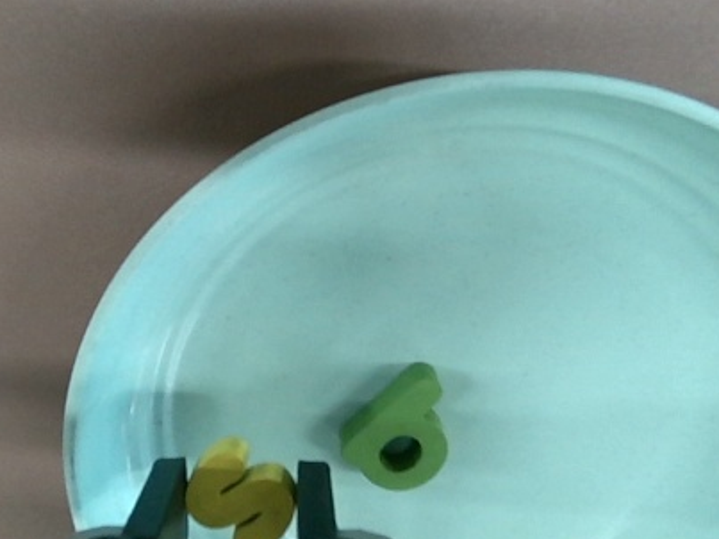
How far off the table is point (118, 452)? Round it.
2 cm.
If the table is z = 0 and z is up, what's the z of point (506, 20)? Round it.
0 cm.
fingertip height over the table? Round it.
3 cm.
